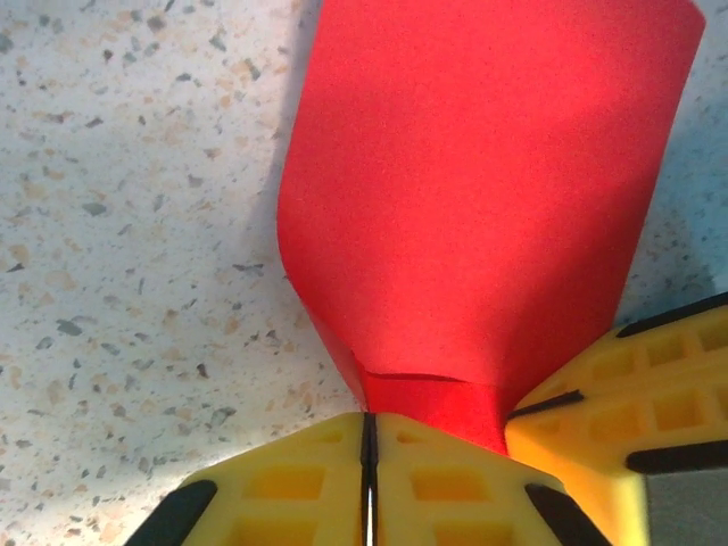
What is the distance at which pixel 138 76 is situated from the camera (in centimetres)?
9.2

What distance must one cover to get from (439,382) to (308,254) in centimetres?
4.6

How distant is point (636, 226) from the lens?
12.0 cm

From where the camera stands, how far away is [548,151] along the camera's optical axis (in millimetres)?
111

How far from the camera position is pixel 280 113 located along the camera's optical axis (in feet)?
0.32

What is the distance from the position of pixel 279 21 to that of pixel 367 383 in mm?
85

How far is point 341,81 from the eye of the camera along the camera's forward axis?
0.10 metres

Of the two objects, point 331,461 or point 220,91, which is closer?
point 331,461

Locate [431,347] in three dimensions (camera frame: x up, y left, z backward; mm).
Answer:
(-19, -17, -111)

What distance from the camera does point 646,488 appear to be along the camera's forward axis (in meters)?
0.08

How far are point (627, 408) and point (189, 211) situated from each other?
4.06 inches

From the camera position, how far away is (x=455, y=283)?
0.363 ft

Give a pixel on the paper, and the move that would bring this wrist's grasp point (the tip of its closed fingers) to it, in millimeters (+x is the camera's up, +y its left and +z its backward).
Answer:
[477, 205], offset (51, -27, -16)

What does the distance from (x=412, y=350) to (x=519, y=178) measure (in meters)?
0.05

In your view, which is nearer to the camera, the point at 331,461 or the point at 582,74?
the point at 331,461

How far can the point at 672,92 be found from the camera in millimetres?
117

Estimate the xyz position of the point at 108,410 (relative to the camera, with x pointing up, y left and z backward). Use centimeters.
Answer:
(-3.1, 5.8, -9.9)

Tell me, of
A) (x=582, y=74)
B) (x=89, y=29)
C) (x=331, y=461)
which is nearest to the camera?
(x=331, y=461)
